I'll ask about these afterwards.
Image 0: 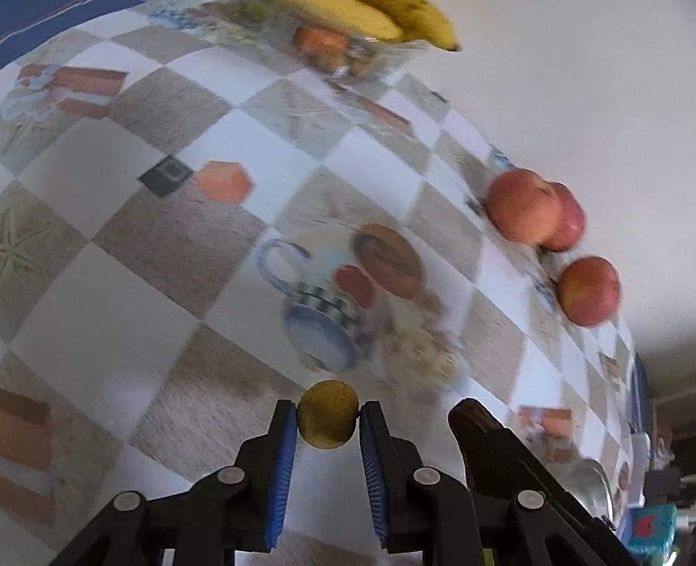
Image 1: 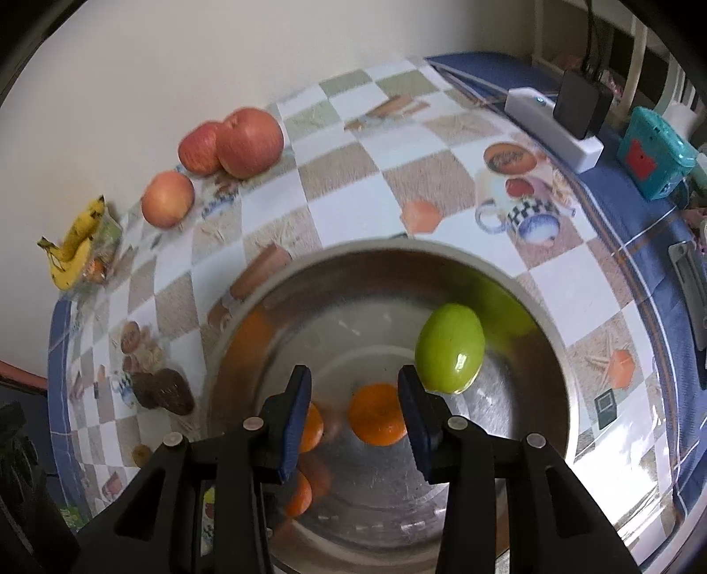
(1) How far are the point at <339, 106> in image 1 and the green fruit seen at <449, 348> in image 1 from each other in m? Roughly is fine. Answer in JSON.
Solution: {"value_m": 0.30}
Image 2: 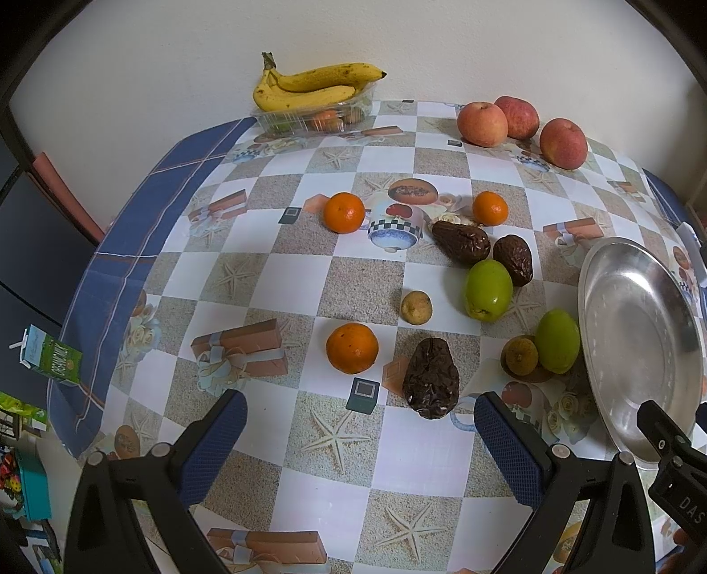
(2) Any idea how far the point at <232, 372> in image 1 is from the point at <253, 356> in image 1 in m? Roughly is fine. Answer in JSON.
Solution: {"value_m": 0.02}
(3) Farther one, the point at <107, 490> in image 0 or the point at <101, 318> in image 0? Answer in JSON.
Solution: {"value": "point at <101, 318> in image 0"}
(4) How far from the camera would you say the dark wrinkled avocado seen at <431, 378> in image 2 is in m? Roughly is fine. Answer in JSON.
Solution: {"value_m": 0.15}
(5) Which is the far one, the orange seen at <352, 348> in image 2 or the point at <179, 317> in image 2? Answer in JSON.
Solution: {"value": "point at <179, 317> in image 2"}
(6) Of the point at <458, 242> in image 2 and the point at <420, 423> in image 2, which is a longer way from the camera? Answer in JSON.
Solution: {"value": "point at <458, 242> in image 2"}
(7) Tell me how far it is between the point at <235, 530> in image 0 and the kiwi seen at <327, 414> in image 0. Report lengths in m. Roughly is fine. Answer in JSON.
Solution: {"value_m": 0.06}
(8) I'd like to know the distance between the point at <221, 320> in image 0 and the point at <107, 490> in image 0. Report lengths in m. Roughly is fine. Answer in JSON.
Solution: {"value_m": 0.09}
